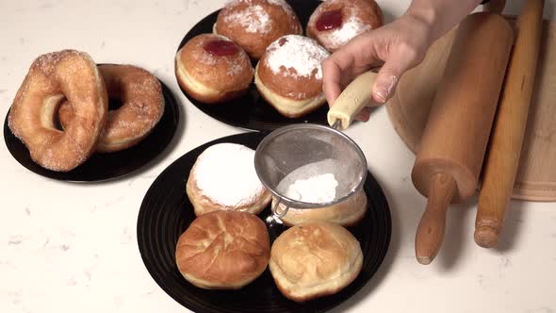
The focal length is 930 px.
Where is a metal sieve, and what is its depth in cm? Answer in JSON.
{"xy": [317, 153], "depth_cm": 83.4}
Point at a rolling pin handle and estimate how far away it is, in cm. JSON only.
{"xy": [433, 218], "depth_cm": 77.5}
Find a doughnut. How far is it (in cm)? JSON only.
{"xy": [46, 102], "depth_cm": 89.3}
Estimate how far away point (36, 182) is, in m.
0.89
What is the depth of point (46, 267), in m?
0.82
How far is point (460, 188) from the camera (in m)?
0.83
